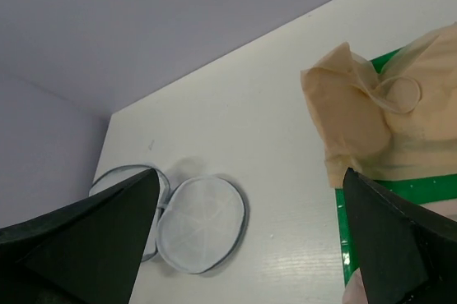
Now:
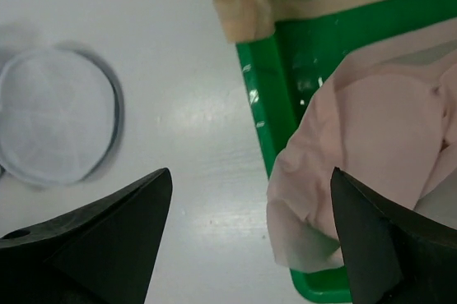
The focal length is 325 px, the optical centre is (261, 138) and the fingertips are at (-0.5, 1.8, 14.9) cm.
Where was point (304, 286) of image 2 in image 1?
out of view
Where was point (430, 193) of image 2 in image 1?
out of view
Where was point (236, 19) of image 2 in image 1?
[337, 173]
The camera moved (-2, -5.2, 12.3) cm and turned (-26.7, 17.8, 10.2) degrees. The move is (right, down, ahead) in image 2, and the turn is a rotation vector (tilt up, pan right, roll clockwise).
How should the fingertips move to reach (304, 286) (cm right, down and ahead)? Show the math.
Match in image 1: out of view, so can't triangulate
Estimated depth ≈ 24.4 cm
Right of the camera ≈ 3.3 cm
Down from the camera ≈ 11.3 cm
Offset = (right, down, depth) − fingertips = (3.3, 11.3, 24.4) − (-0.5, 1.8, 14.9) = (3.8, 9.5, 9.5) cm
Between the fingers? no
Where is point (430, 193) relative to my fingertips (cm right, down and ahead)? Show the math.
Match in image 1: out of view, so can't triangulate
Estimated depth ≈ 25.0 cm
Right of the camera ≈ 13.2 cm
Down from the camera ≈ 4.3 cm
Offset = (right, down, depth) − fingertips = (13.2, 4.3, 25.0) − (-0.5, 1.8, 14.9) = (13.7, 2.5, 10.1) cm
Between the fingers? no
